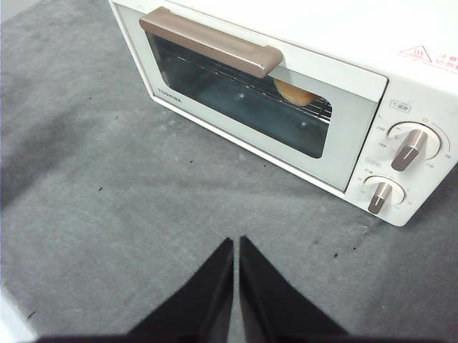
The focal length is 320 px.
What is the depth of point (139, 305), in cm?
34.4
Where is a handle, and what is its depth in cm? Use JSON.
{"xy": [256, 60], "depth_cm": 24.4}
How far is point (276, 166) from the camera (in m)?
0.423
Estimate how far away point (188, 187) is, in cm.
41.8
